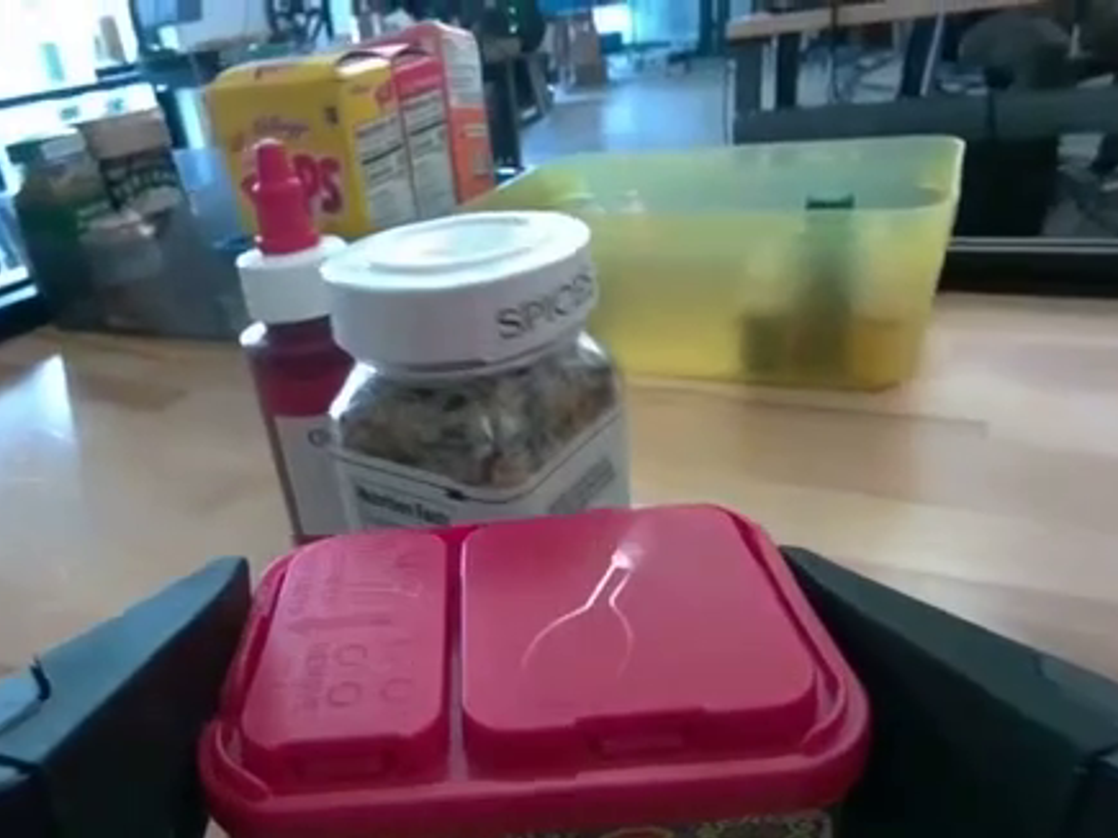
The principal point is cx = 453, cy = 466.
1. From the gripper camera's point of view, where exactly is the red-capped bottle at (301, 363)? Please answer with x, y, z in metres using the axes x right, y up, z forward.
-0.036, 0.024, 0.205
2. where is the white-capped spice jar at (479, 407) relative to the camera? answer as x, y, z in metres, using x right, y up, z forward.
0.005, 0.008, 0.131
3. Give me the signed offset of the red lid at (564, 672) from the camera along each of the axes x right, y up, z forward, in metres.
0.011, -0.020, 0.077
